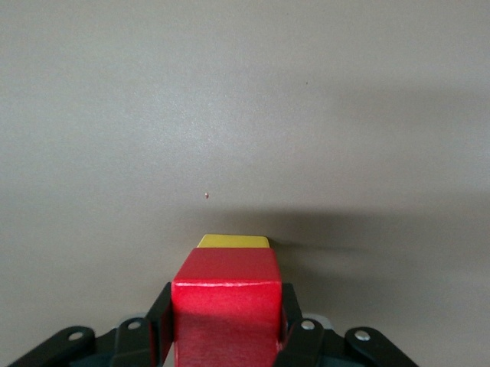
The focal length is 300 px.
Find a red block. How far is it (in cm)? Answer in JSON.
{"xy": [225, 306], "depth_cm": 14.1}
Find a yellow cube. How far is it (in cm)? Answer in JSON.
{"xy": [233, 241], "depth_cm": 21.8}
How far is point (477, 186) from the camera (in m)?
0.228
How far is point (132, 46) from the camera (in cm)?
22.1
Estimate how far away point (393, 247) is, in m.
0.232
